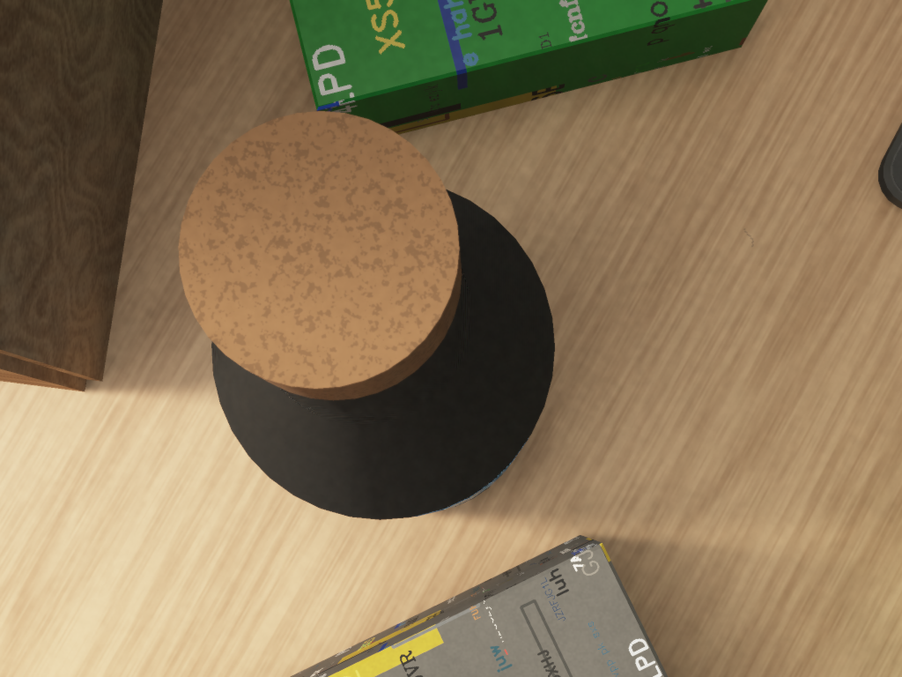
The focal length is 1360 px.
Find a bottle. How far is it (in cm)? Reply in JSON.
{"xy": [363, 316], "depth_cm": 14.4}
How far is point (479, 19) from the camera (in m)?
0.344
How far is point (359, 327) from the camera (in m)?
0.144
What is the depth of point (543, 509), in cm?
37.0
